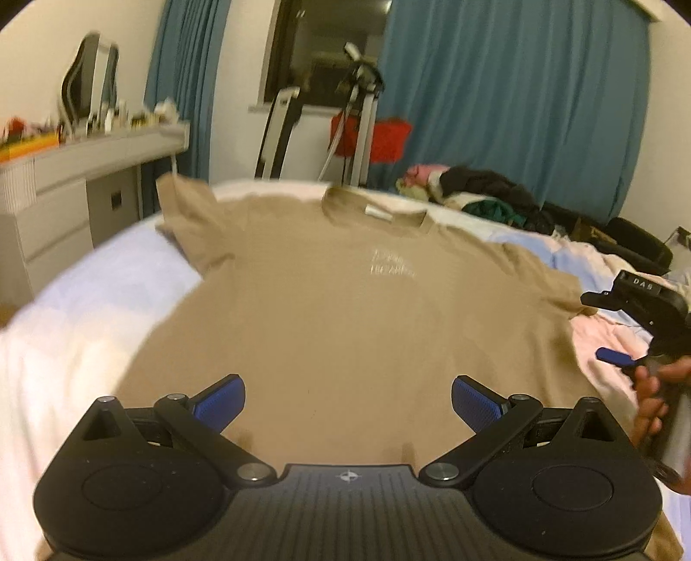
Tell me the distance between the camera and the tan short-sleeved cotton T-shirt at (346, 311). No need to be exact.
Around 34cm.
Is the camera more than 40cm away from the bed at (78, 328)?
Nope.
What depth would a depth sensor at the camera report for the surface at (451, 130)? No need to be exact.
Around 146cm.
